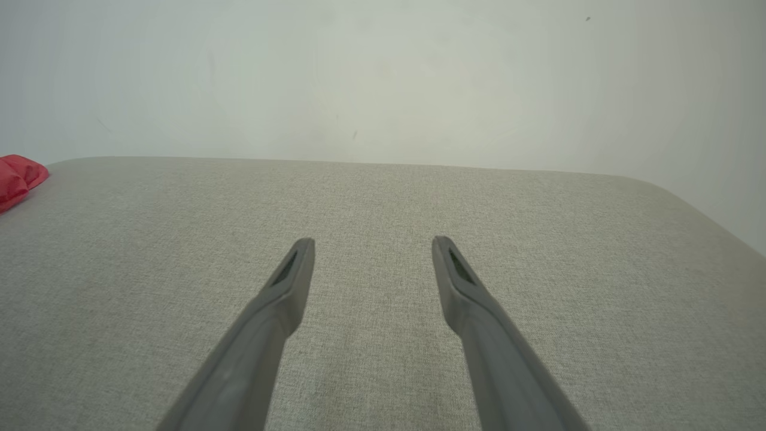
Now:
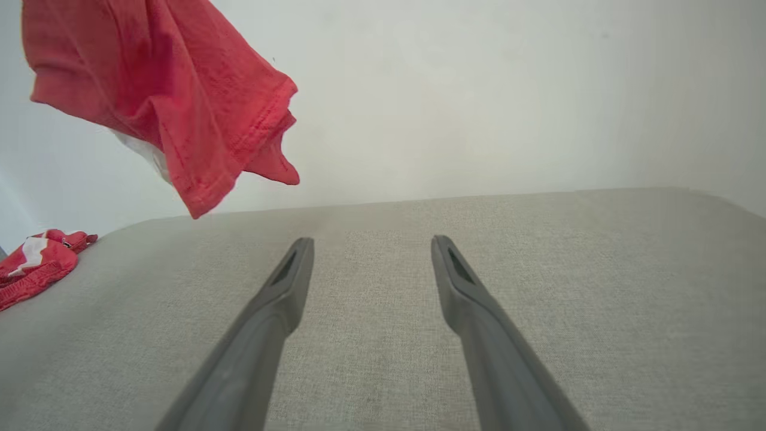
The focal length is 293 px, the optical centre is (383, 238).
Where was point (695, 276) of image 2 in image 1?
[637, 257]
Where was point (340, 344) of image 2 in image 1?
hidden
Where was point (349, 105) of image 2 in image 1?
[320, 52]
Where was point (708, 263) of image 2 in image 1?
[651, 247]
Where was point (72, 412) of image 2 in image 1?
out of view
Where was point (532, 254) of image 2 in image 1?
[488, 223]
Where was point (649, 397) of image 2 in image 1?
[579, 364]
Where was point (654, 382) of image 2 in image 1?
[586, 350]
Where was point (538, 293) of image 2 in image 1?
[488, 259]
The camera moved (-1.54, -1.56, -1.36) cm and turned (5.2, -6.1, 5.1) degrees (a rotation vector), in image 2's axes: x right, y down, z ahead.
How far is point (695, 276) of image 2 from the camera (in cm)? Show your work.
Same point in image 1: (637, 257)
Lens distortion: too large to triangulate
Depth: about 24.0 cm
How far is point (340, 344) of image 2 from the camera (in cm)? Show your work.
Same point in image 1: hidden, so can't triangulate
Depth: about 22.9 cm
